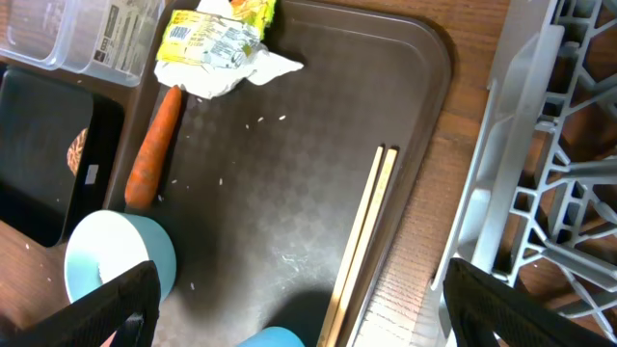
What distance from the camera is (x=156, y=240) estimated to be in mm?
313

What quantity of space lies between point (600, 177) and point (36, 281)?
0.60m

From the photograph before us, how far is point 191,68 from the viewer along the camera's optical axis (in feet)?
1.00

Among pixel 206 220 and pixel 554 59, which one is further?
pixel 206 220

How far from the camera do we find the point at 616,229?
7.52 inches

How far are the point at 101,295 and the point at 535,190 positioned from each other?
246 millimetres

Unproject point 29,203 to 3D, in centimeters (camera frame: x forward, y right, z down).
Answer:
(41.7, -37.2, 4.3)

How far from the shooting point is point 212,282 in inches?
12.35

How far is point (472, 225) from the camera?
0.18 m

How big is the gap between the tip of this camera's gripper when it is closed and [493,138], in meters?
0.15

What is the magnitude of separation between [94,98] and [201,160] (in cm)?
14.0

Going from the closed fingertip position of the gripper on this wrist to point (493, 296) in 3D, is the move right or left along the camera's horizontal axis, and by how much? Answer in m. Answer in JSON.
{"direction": "right", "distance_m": 0.047}

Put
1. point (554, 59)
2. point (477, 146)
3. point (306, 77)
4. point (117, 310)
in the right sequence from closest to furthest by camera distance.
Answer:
point (117, 310), point (554, 59), point (477, 146), point (306, 77)

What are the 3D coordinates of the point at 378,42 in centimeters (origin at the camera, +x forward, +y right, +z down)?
(26.5, 6.2, -10.9)

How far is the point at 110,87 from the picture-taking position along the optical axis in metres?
0.37

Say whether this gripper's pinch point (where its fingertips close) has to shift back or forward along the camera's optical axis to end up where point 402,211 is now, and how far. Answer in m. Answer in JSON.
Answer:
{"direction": "forward", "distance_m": 0.154}

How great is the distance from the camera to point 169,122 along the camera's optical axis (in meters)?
0.33

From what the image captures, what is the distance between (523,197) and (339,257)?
144 mm

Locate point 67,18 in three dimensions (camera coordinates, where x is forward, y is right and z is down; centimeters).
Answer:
(26.5, -20.3, -13.1)

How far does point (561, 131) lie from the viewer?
0.22m

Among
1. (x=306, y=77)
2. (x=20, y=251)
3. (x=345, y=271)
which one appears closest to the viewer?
(x=345, y=271)

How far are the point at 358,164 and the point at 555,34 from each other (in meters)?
0.15

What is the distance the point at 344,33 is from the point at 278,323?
269mm

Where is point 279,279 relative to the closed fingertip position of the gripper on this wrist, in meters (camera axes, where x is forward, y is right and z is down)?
(0.193, -0.024, 0.064)

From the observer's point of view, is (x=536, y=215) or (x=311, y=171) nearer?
(x=536, y=215)

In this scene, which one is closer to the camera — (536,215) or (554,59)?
(554,59)

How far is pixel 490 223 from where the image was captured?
147mm
